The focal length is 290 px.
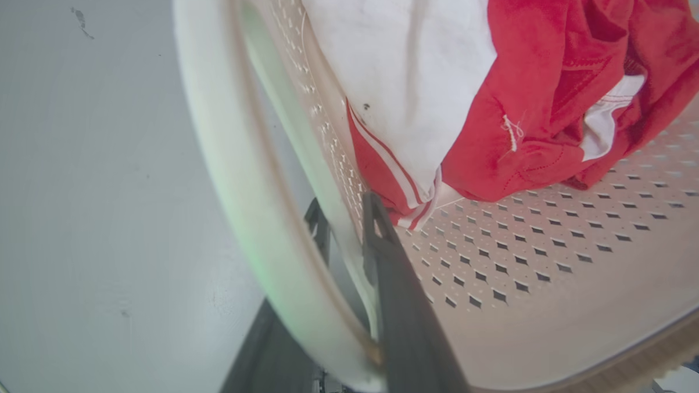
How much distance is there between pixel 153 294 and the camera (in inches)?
16.22

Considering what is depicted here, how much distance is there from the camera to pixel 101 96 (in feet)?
1.176

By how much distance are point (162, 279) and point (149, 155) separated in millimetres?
175

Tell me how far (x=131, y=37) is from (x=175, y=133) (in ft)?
0.430

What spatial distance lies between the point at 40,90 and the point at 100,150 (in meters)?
0.114

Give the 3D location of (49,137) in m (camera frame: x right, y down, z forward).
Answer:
(-0.396, -0.077, 0.360)

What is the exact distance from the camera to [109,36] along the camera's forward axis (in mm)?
348

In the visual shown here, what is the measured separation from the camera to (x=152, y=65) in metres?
0.358

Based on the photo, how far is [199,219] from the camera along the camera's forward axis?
0.397 metres

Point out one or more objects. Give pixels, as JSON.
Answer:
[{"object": "white handle", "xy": [215, 158]}]

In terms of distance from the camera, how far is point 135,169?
380mm

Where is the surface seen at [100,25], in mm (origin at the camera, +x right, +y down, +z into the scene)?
(-320, -219, 344)

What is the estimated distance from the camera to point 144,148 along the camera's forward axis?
1.242 feet

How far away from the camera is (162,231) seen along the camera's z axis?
1.316 ft

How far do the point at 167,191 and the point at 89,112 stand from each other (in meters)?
0.139
